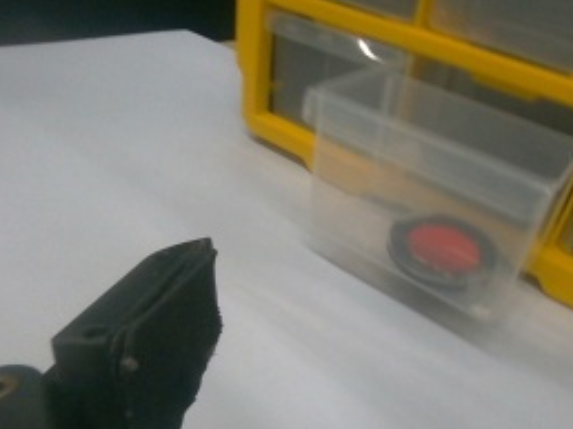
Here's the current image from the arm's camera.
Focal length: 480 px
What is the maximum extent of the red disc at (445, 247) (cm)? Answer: 3.4 centimeters
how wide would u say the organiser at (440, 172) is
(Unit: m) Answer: 0.109 meters
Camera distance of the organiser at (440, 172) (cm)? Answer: 19.9 centimeters
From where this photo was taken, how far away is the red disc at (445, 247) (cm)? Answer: 22.7 centimeters
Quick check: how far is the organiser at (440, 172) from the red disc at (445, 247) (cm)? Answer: 4.3 centimeters
